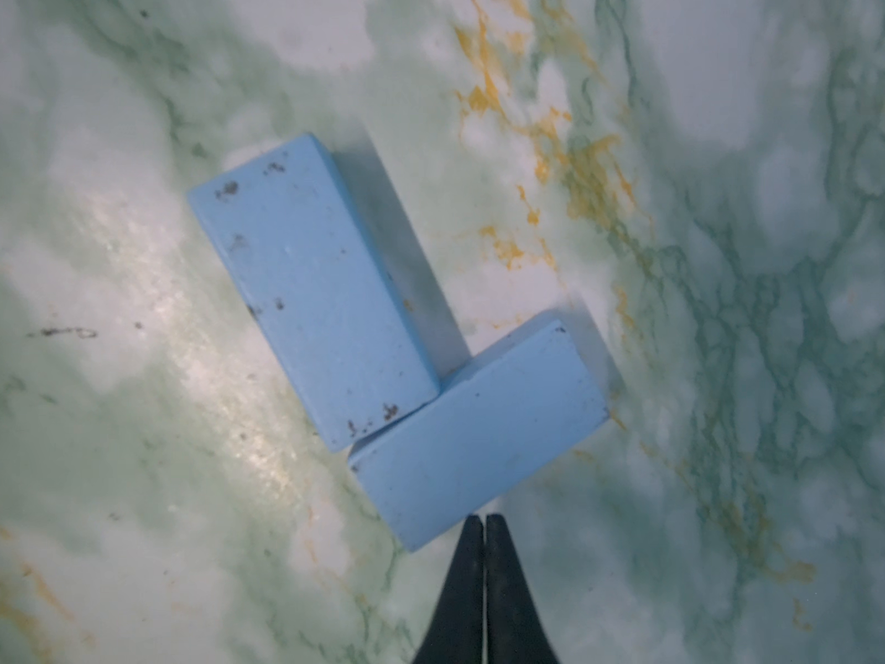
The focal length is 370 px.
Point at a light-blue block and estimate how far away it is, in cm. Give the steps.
Position in the image: (275, 213)
Edges: (258, 324), (379, 260)
Size in the image = √((379 - 258)² + (324 - 260)²) = 137 px
Physical size ≈ 2.9 cm
Distance from the camera = focal length × physical size / size in the image = 370 × 2.9 / 137 = 7.8 cm
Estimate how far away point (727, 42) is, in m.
0.100
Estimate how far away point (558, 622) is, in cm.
11.8
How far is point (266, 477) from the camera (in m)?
0.101
